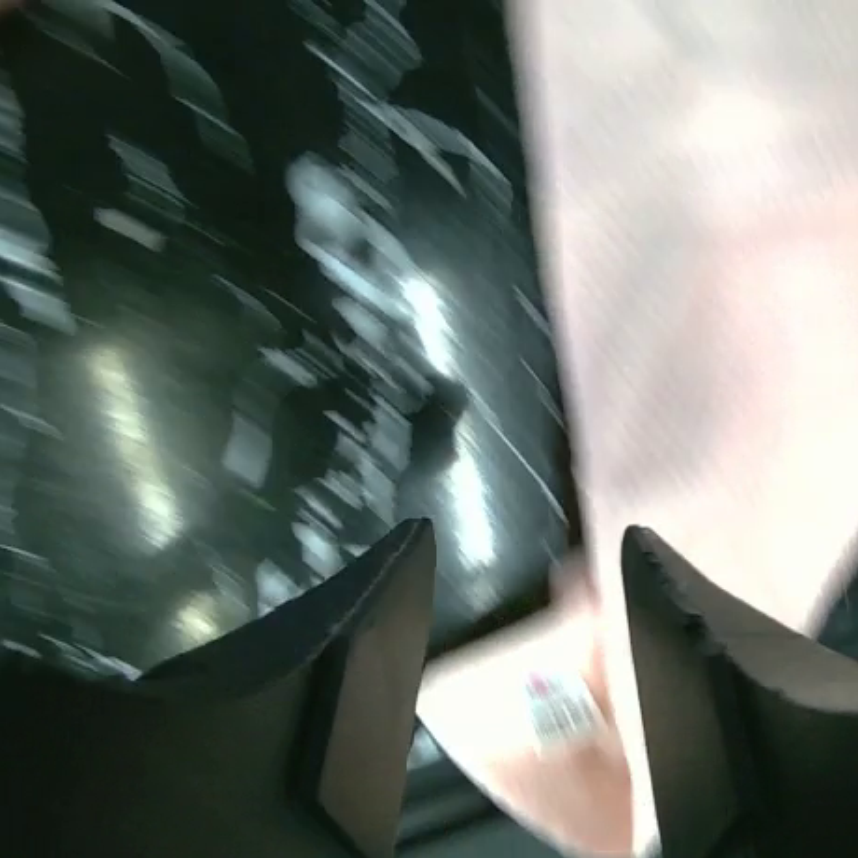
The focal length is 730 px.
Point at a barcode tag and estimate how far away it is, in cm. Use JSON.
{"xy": [564, 713], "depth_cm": 27.7}
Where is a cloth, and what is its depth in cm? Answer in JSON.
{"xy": [804, 204], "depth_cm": 26.0}
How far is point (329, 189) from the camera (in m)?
0.22
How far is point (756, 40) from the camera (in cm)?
24.2
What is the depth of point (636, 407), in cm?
26.0
